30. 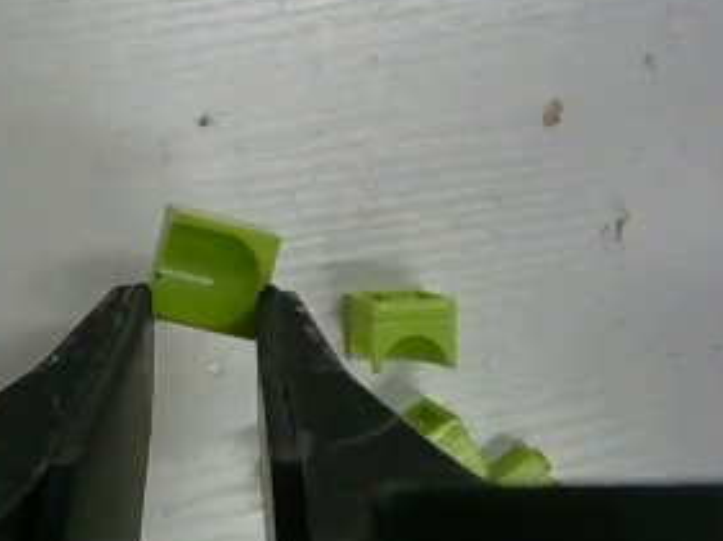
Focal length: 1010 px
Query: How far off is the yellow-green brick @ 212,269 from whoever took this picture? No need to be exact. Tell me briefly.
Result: The yellow-green brick @ 212,269 sits about 15 cm away.
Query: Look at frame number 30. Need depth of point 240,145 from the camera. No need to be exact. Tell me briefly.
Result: 19 cm or so.
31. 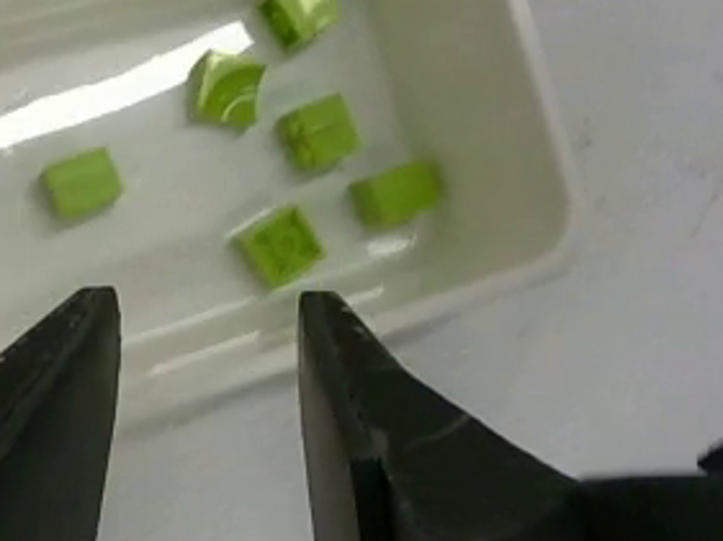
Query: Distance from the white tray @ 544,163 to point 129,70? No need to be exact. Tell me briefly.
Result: Roughly 10 cm in a straight line.
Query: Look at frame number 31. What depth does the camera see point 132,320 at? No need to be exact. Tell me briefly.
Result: Roughly 25 cm from the viewpoint.
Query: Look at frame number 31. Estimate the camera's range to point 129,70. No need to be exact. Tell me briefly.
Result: Roughly 25 cm.
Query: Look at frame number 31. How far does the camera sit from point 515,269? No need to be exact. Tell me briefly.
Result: 22 cm from the camera.
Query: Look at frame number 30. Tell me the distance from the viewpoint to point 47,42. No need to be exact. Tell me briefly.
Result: Point 47,42 sits about 17 cm away.
